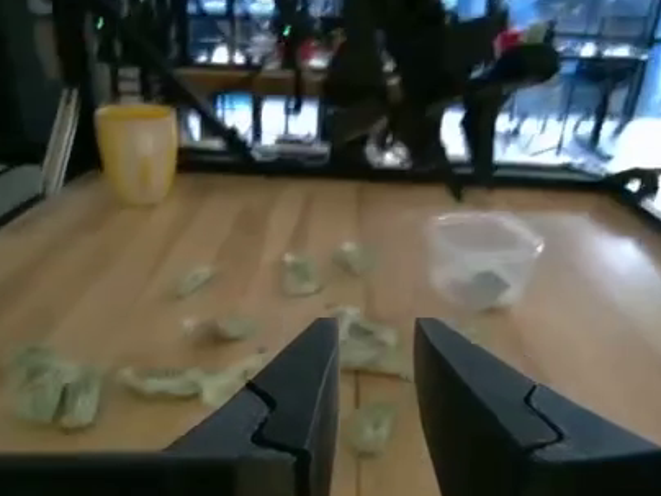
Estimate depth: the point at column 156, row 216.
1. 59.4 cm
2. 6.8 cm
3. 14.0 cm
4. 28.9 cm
1.
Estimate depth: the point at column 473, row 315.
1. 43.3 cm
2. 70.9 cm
1.
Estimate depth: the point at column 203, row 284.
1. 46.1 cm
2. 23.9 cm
1.
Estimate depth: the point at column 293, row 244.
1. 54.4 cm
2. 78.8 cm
1.
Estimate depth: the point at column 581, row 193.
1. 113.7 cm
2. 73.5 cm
2.
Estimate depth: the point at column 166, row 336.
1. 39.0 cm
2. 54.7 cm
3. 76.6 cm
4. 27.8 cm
1.
